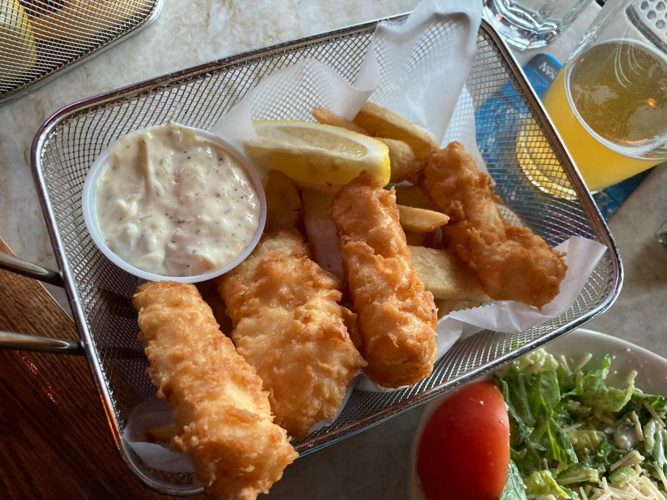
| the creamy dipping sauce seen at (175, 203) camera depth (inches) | 12.5 |
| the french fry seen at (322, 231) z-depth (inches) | 13.6 |
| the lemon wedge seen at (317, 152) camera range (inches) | 12.8 |
